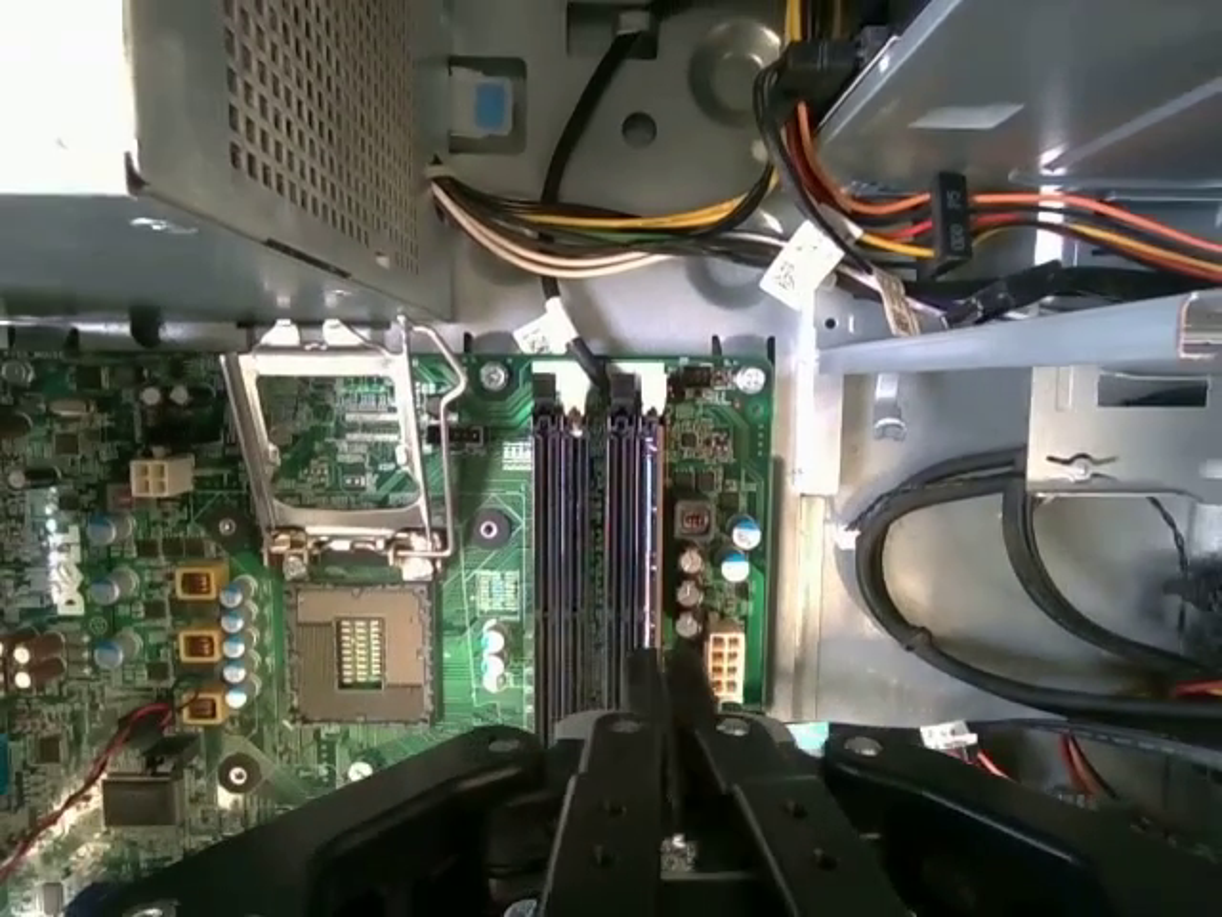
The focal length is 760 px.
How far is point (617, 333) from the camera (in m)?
0.221
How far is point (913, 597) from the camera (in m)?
0.239
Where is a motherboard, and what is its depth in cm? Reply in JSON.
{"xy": [205, 679], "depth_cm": 21.9}
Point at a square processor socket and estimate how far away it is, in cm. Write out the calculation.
Pixel: (363, 640)
Edge pixels: (293, 654), (428, 654)
Apparent span = 428 - 293 = 135 px
Real span ≈ 3.9 cm
Depth = focal length * real span / apparent span = 760 * 3.9 / 135 = 22.0 cm
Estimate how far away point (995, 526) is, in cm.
23.6
